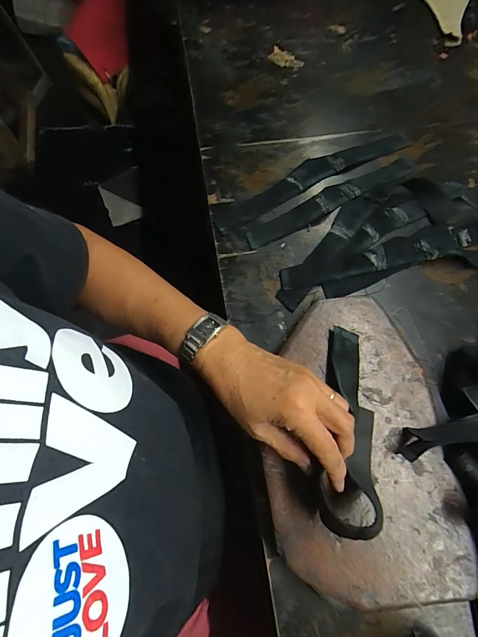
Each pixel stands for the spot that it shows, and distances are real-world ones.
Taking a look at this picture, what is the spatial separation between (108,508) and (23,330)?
11.9 centimetres

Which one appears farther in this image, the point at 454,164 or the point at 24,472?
the point at 454,164

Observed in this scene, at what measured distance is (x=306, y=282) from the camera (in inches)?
14.73

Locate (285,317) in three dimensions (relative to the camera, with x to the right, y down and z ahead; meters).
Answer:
(0.054, -0.001, 0.364)

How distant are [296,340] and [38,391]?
235 millimetres

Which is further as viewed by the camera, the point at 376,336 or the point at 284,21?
the point at 284,21

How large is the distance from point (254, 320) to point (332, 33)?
517 millimetres

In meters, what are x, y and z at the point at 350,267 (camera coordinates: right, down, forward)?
(0.134, -0.061, 0.381)

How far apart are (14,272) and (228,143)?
1.195 feet

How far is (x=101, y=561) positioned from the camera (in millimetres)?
180

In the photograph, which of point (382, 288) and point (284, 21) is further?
point (284, 21)

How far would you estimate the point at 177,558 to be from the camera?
242mm

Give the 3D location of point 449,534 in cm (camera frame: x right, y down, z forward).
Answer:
(18.2, 18.6, 27.3)

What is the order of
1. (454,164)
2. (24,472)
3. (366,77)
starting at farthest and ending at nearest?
1. (366,77)
2. (454,164)
3. (24,472)

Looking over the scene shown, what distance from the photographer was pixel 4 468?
0.15 m

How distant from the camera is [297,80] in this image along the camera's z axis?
19.59 inches

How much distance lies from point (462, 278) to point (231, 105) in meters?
0.41

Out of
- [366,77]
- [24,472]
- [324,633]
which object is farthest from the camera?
[366,77]

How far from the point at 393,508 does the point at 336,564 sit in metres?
0.07

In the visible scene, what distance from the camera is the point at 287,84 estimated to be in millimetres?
495

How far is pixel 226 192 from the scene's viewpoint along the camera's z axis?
42.8cm

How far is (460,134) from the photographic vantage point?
45.7 cm

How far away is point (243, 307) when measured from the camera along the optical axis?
367mm
